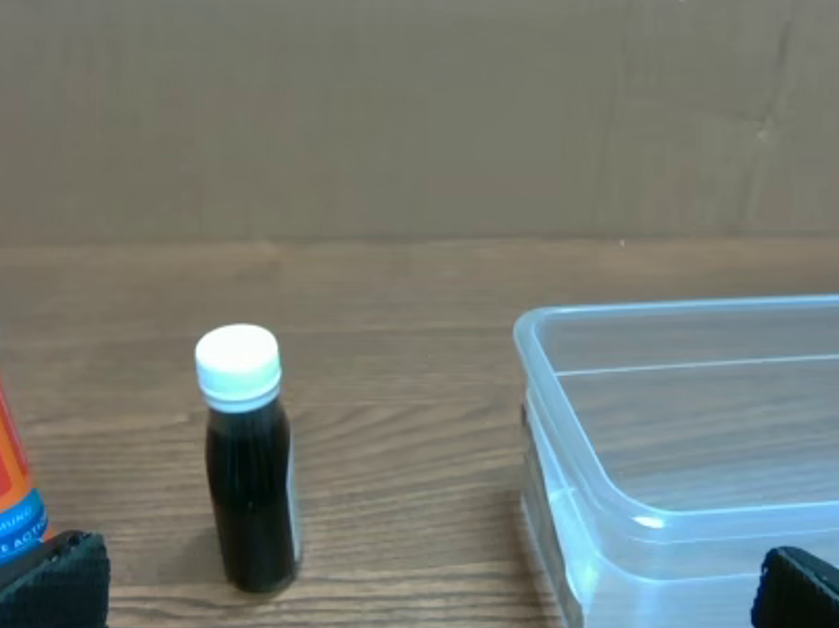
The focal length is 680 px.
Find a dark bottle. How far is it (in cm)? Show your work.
Pixel: (249, 445)
Opposite edges: (208, 463), (291, 454)
Span in the image = √((291 − 208)² + (463 − 454)²) = 83 px
Real span ≈ 3.1 cm
Distance from the camera = focal length × real span ÷ span in the image = 680 × 3.1 ÷ 83 = 25.4 cm
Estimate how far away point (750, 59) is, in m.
0.570
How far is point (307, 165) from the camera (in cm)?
57.4
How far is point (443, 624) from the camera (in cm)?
27.7
